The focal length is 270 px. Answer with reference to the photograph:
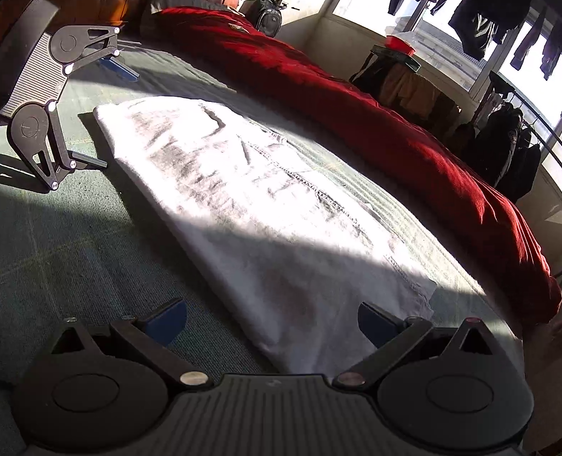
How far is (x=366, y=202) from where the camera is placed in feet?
1.35

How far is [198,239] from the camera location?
0.21 m

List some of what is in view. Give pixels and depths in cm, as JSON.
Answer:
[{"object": "white garment", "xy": [246, 216], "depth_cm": 26.1}, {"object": "green bedcover", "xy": [86, 244], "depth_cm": 15.8}, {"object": "red duvet", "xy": [390, 119], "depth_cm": 57.5}]

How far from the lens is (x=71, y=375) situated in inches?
1.74

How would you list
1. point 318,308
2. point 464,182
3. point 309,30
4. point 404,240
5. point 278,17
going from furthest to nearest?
point 309,30 → point 278,17 → point 464,182 → point 404,240 → point 318,308

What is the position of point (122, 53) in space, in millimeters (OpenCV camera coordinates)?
(-464, -528, 561)

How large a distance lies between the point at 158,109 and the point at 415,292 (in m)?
0.45

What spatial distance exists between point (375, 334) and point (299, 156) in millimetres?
368

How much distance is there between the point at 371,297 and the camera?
256 mm

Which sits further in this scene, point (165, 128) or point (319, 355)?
point (165, 128)

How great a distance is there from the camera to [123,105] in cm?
33.4

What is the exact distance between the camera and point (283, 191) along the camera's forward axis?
326 mm

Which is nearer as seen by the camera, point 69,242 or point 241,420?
point 241,420

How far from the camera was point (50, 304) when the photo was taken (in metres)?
0.12

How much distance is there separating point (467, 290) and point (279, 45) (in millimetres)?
1078

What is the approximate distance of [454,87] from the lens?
1643 mm

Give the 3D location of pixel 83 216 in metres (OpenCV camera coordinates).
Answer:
(-0.158, -0.011, 0.172)

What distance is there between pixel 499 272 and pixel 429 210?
0.800 feet
